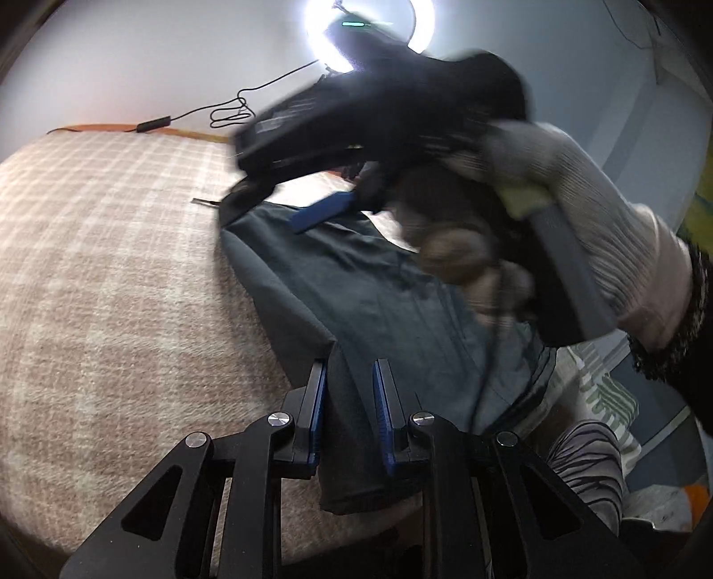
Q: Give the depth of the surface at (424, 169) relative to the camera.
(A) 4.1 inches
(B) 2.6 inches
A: (A) 4.1 inches
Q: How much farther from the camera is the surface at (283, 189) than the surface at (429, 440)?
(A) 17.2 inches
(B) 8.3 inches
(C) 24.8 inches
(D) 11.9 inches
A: (D) 11.9 inches
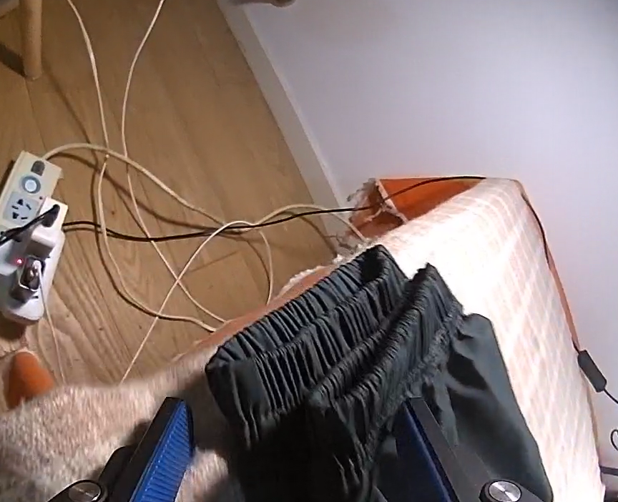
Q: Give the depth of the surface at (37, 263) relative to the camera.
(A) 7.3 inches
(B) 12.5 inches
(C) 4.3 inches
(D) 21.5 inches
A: (B) 12.5 inches
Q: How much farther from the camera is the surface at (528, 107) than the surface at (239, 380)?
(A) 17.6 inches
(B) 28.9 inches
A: (A) 17.6 inches
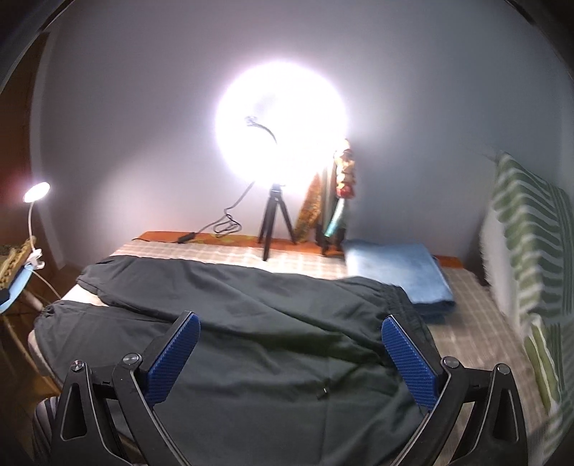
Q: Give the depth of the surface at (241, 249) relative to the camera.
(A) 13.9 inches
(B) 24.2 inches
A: (B) 24.2 inches
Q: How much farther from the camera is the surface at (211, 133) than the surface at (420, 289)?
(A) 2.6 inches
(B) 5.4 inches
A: (B) 5.4 inches
